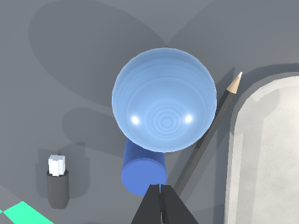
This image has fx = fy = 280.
What's the distance to the ball at (164, 100) from the camera position in m?
Answer:
~0.148 m
What's the distance to pixel (204, 76) from the camera position in m?
Answer:
~0.161 m
What's the distance to the cylinder at (142, 168) from the camera position in m?
Answer:
~0.191 m
What's the distance to the tray at (291, 176) from the camera position in m?
Answer:
~0.243 m
What's the distance to the plug at (58, 183) from the camera position in m?
Answer:
~0.232 m
What's the distance to the pencil at (208, 135) from the camera position in m?
Answer:
~0.221 m
Find how much deeper pixel (90, 188) is than pixel (68, 64) in this image. Answer in m.
Answer:
~0.045 m
